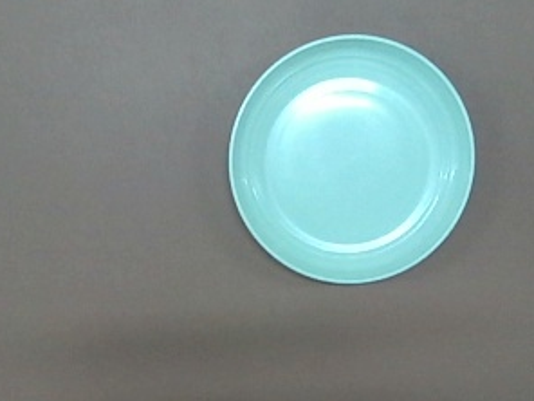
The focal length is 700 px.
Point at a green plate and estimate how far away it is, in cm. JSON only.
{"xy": [352, 141], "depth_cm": 57.5}
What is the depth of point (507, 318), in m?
0.603
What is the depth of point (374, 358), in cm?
60.8
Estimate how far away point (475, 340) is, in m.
0.606
